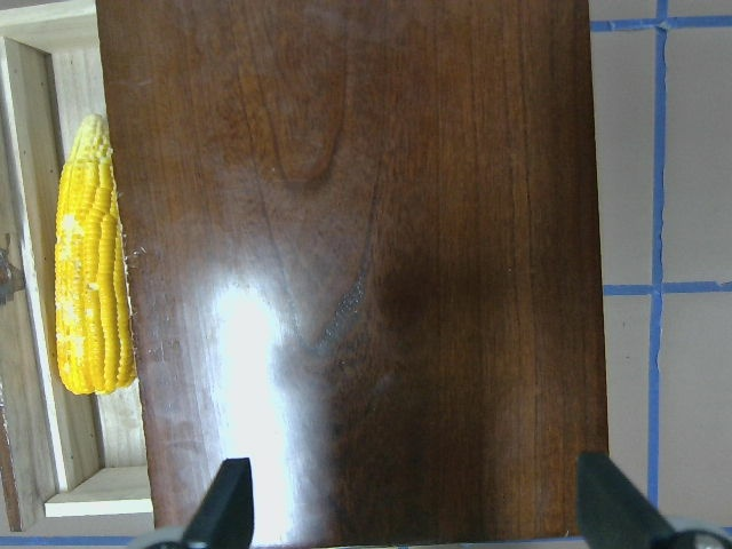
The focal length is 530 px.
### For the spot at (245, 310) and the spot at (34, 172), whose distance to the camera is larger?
The spot at (34, 172)

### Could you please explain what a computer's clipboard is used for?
It temporarily holds copied or cut content so that it can be pasted elsewhere.

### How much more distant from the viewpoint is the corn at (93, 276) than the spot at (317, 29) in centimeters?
7.5 cm

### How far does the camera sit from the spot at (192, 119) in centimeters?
28.1 cm

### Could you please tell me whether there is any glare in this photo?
Yes, there is a bright white reflection on the lower left part of the glossy brown wooden surface.

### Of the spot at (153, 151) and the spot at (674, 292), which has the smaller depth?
The spot at (153, 151)

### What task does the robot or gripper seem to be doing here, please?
Possibly reaching into or handling a wooden box

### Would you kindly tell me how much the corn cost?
Can't tell from the photo.

